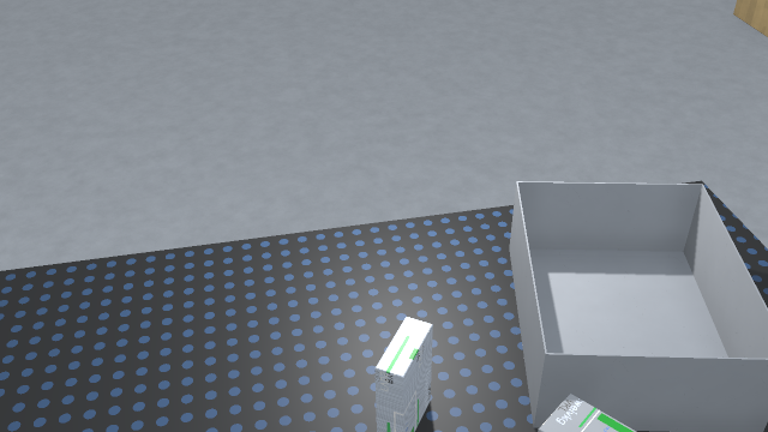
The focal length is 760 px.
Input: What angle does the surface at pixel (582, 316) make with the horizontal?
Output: 0 degrees
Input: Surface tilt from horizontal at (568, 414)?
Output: 0 degrees
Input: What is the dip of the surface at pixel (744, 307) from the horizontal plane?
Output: 90 degrees
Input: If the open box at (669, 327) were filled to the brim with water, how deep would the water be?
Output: 10.6cm
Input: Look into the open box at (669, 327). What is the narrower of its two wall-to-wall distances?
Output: 22.6cm
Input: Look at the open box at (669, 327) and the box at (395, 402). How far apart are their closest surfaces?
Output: 10.5cm
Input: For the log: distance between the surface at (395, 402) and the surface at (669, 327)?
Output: 37.1cm
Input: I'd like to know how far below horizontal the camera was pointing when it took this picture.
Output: 36 degrees
